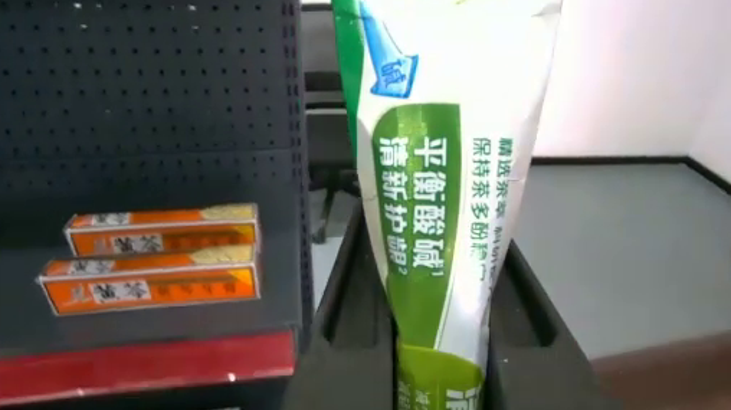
Distance of the point at (243, 284) from the lens? -> Approximately 47cm.
Looking at this photo, what's the depth of the point at (265, 357)? -> Approximately 45cm.
Roughly how far is the point at (219, 367) from the point at (6, 288) in the actual scene? -> Approximately 24cm.
Please tell me the depth of the point at (46, 343) as seen from the camera. -> Approximately 44cm.
The point at (6, 288) and the point at (544, 274): which of them is farther from the lens? -> The point at (544, 274).
what depth is the point at (171, 228) at -> Approximately 51cm.
